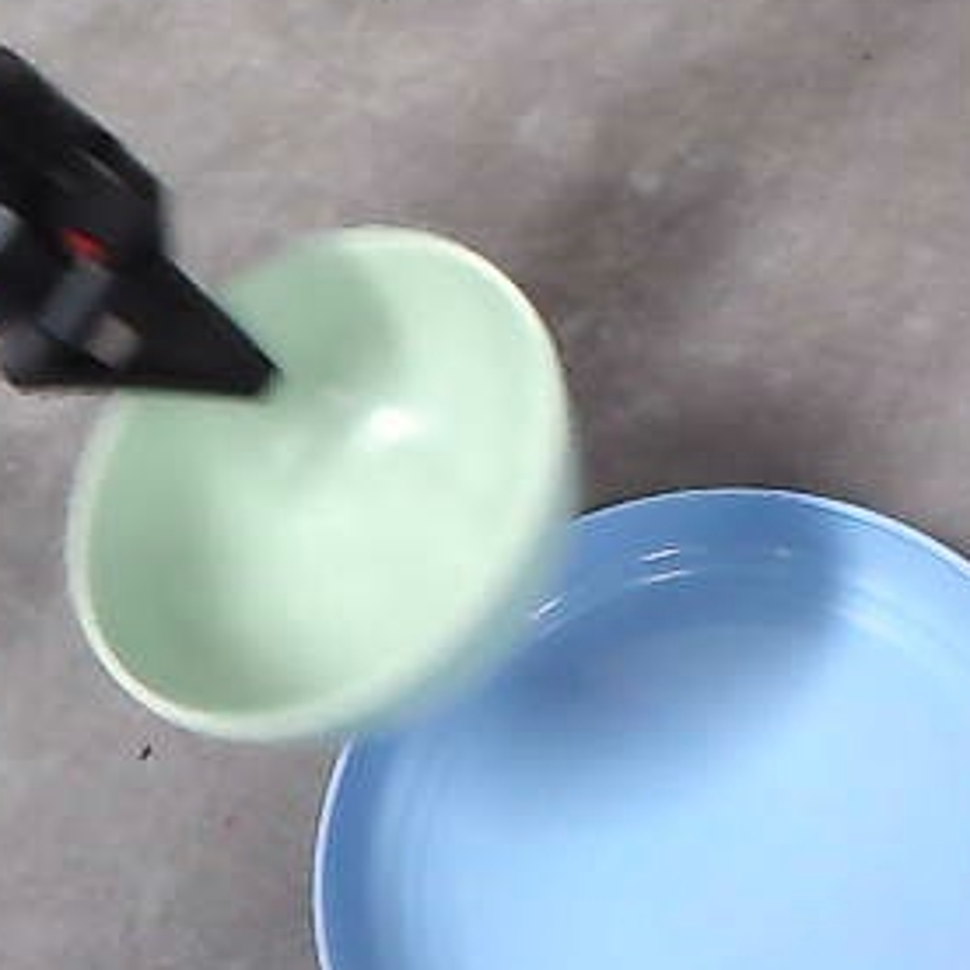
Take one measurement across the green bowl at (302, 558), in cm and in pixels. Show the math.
True span ≈ 14.1 cm
Opposite edges: (136, 700), (530, 306)
Apparent span = √((530 - 136)² + (700 - 306)²) = 557 px
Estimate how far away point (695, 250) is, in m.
0.543
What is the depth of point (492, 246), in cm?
58.1
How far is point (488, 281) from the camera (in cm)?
40.9
